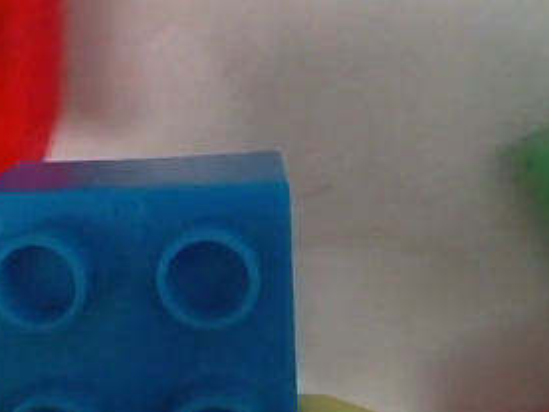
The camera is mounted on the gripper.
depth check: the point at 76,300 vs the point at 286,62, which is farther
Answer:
The point at 286,62
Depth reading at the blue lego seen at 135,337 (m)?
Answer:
0.074 meters
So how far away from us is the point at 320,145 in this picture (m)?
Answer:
0.129 meters
